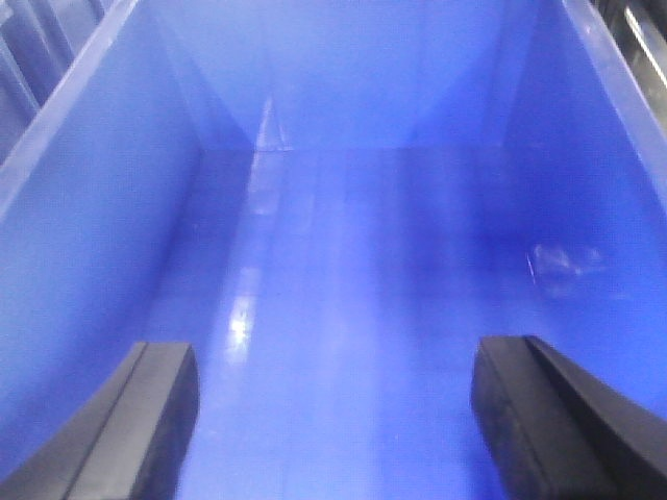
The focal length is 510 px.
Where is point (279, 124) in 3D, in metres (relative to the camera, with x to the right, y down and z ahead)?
(-0.051, -0.106, 0.506)

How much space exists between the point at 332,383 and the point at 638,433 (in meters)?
0.301

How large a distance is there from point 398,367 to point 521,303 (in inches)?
4.28

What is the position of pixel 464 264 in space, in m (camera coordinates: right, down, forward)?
(0.107, 0.025, 0.422)

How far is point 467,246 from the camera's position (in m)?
0.434

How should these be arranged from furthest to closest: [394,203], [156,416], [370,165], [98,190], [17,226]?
[370,165] → [394,203] → [98,190] → [17,226] → [156,416]

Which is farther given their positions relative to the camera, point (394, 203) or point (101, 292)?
point (394, 203)

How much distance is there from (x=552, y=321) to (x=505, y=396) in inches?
12.18

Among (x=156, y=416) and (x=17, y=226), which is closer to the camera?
(x=156, y=416)

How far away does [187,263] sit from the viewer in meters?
0.439

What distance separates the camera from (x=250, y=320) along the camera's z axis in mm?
400

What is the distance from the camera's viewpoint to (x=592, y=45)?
33.2 centimetres

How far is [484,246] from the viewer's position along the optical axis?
433 mm

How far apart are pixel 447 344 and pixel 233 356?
0.156 m

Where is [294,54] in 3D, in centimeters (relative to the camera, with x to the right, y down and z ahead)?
(-3.3, -15.6, 45.5)

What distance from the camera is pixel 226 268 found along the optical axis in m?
0.434

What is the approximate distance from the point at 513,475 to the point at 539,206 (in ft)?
1.150

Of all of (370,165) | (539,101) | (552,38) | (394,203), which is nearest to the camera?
(552,38)

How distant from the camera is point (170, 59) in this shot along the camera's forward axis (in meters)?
0.454

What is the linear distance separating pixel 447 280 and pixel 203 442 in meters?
0.214

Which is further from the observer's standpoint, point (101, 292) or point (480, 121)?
point (480, 121)

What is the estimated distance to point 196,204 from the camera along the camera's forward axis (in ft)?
1.583

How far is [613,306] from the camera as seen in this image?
0.288 metres
